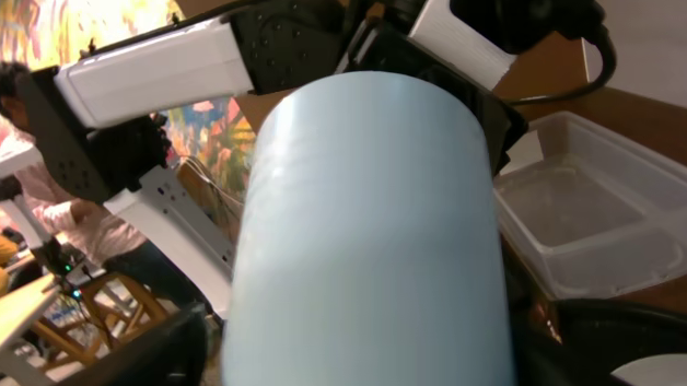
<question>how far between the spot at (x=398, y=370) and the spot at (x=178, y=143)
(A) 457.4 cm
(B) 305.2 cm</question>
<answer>B</answer>
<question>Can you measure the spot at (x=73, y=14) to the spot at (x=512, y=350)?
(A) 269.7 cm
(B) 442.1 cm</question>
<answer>A</answer>
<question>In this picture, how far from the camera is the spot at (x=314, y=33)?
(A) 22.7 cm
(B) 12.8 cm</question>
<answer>A</answer>
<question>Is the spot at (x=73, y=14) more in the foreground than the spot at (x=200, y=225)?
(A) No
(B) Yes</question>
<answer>A</answer>
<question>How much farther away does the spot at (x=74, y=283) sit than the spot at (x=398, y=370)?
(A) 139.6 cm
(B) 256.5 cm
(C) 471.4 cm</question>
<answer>A</answer>
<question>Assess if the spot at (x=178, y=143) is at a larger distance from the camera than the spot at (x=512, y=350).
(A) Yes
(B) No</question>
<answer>A</answer>
